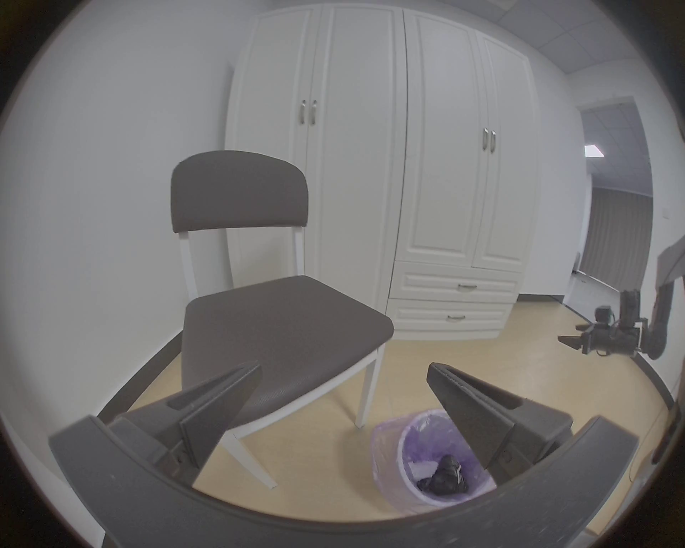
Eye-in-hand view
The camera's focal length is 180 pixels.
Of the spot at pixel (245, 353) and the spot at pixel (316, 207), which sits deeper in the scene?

The spot at pixel (316, 207)

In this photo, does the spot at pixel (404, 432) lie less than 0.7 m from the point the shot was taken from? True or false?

True

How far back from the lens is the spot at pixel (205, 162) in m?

0.340 m

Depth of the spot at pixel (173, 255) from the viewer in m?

0.675 m

